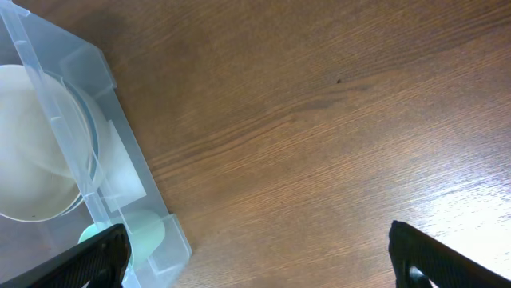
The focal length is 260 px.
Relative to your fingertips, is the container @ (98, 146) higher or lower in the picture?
higher

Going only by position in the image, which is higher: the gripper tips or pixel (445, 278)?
the gripper tips

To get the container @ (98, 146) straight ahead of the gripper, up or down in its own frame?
down

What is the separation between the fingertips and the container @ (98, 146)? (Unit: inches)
around 12.2 in

